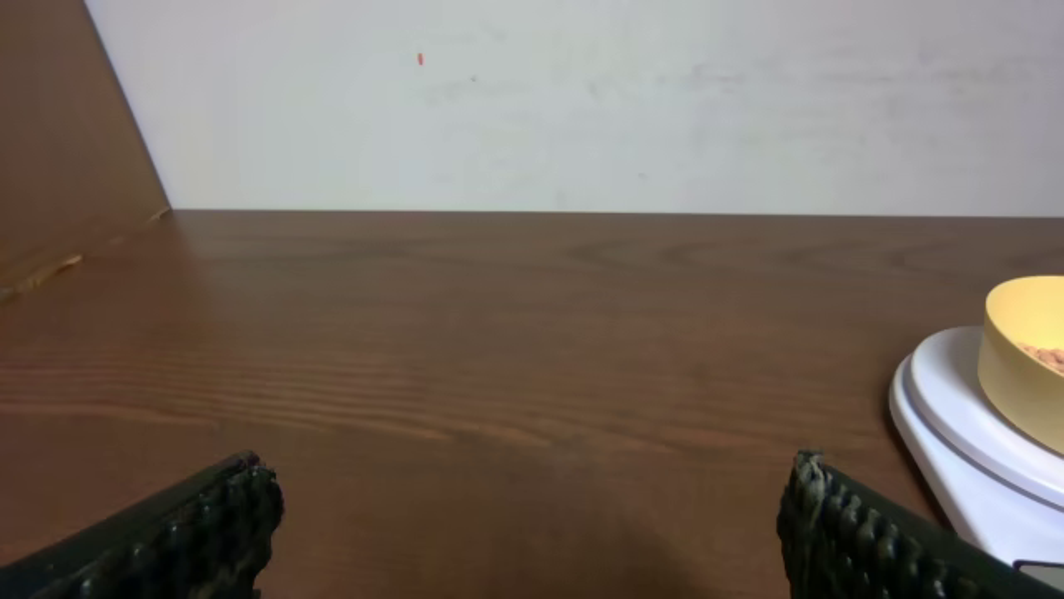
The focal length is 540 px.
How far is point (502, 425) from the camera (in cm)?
32.7
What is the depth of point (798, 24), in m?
0.49
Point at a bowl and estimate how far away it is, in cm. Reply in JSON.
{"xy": [1021, 383], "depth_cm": 24.6}
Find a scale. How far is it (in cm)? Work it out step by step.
Pixel: (991, 473)
Edges: (936, 498), (1032, 441)
Size in the image = √((1032 − 936)² + (498 − 441)²) = 112 px
Real size ≈ 5.1 cm
Depth = focal length × real size / size in the image = 540 × 5.1 / 112 = 24.6 cm
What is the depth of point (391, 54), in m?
0.55
